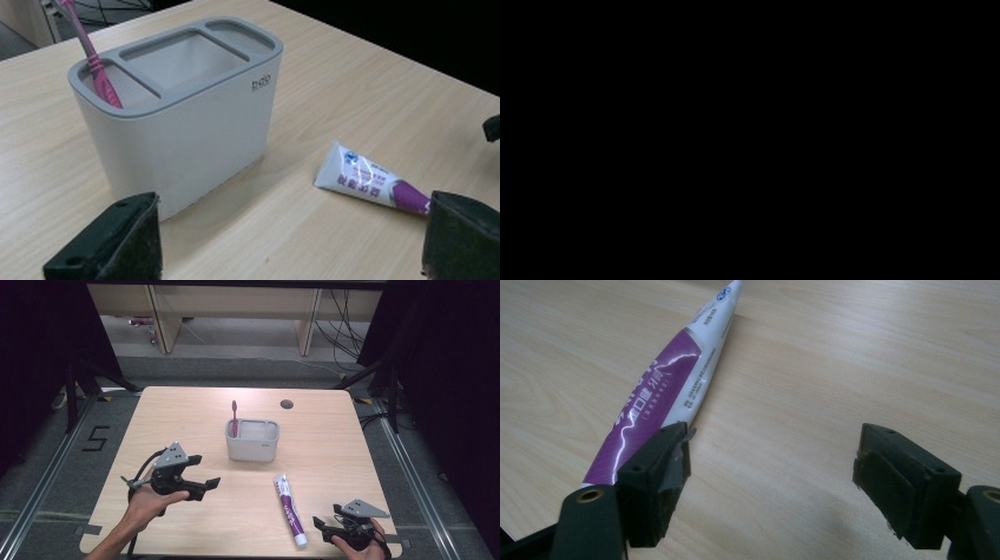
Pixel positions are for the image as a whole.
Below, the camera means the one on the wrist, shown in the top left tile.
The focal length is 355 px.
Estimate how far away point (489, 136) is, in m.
0.36
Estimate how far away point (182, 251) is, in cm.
27.4
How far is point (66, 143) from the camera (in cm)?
33.8
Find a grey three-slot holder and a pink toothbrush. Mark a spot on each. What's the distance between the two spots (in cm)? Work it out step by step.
Grey three-slot holder: at (182, 123), depth ≈ 23.2 cm
Pink toothbrush: at (105, 85), depth ≈ 23.6 cm
Gap in the image plane ≈ 6.0 cm
Depth gap = 23.6 − 23.2 = 0.4 cm
Distance = √(gap in the image plane² + depth gap²) = √(6.0² + 0.4²) = 6.0 cm
